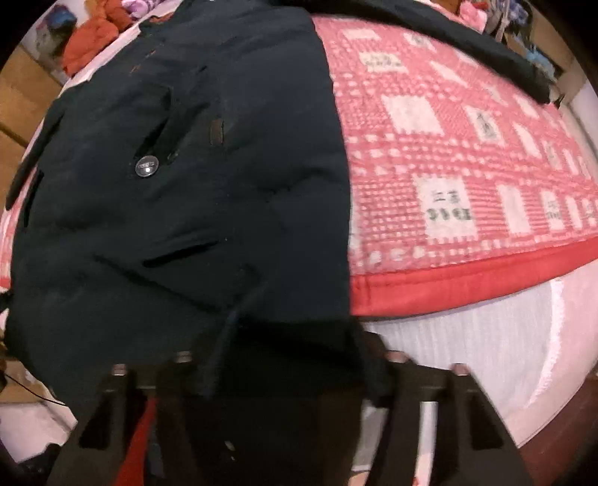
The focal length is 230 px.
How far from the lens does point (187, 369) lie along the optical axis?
0.067 metres

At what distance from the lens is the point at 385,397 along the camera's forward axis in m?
0.057
